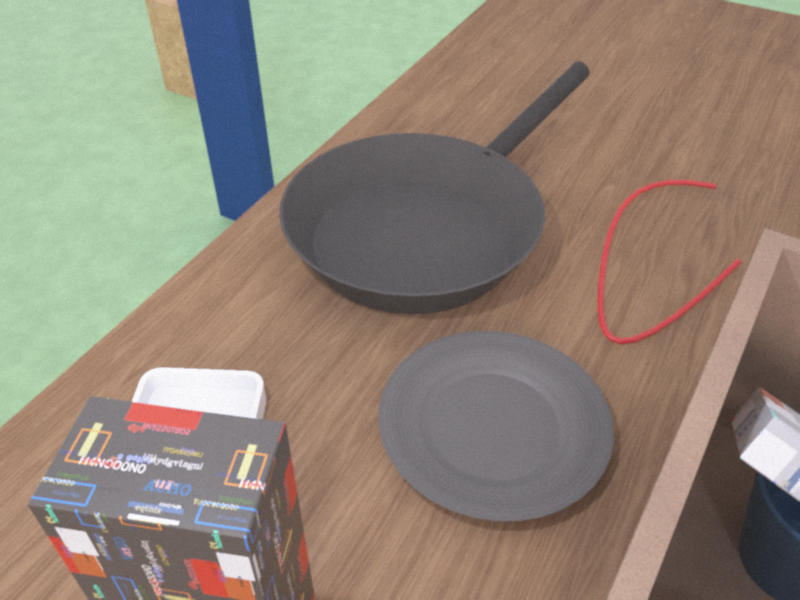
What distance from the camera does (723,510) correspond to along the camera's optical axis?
0.52m

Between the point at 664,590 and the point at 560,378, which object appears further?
the point at 560,378

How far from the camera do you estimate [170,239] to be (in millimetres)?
2120

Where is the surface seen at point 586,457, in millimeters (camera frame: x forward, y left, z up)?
(536, -131, -111)

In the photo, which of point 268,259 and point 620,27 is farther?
point 620,27

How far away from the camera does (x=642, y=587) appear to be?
1.002 ft

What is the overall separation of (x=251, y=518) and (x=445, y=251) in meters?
0.43

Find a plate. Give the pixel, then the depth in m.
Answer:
[496, 426], 0.565 m

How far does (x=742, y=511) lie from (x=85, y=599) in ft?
1.42

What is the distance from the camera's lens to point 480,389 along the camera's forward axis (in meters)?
0.59

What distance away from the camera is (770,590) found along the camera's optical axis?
470 mm

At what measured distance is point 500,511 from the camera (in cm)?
50.4

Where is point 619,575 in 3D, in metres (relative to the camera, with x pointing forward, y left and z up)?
(0.309, -0.089, -0.112)

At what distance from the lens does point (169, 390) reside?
59.0cm

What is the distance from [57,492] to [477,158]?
54.1 centimetres

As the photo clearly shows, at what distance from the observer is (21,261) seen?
6.732 feet

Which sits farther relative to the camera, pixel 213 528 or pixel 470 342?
pixel 470 342

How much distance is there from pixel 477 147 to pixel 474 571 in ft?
1.40
